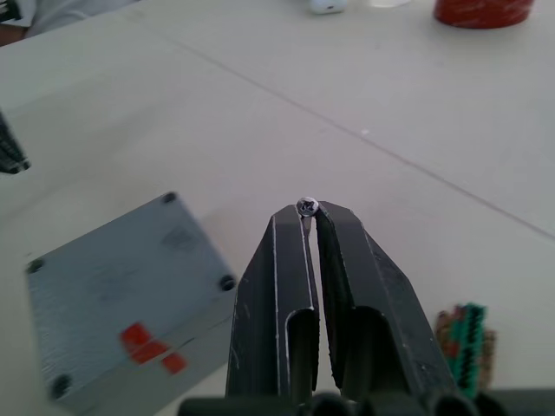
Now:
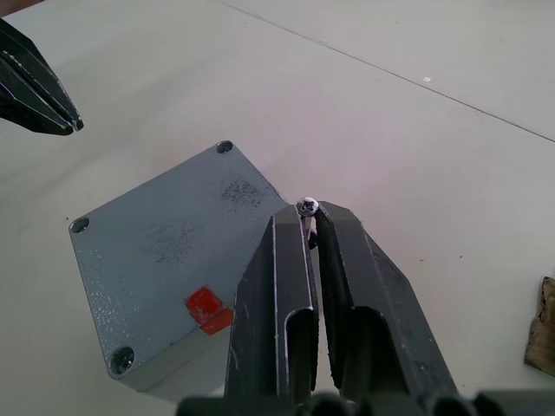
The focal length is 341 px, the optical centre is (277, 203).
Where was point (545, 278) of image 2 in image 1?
[442, 312]
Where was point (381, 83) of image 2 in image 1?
[325, 134]
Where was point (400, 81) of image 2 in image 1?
[342, 132]
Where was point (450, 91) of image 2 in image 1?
[384, 143]
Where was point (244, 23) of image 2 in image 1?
[210, 72]
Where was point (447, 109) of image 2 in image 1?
[379, 160]
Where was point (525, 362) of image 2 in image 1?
hidden
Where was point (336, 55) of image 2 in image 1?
[289, 105]
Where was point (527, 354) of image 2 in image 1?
hidden
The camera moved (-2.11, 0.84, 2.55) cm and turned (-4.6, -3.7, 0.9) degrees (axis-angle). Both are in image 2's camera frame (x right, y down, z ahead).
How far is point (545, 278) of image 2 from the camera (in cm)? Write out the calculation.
In image 1: (442, 312)
Lens distortion: too large to triangulate
Depth by eye ≈ 15.7 cm
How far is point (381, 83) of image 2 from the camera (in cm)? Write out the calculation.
In image 1: (325, 134)
Lens distortion: small
With the camera's turn undone = (325, 134) rotated by (4.6, 3.7, -0.9) degrees = (348, 103)
Shift in x = 348 - 381 = -33 px
Pixels from centre = 348 - 277 = 71 px
Depth = (focal length · move right - pixels from centre · move ahead) / shift = (341 · (-2.11) - 71 · 2.55) / (-33) = (-719.51 - 181.05) / (-33) = -900.56 / (-33) = 27.3 cm
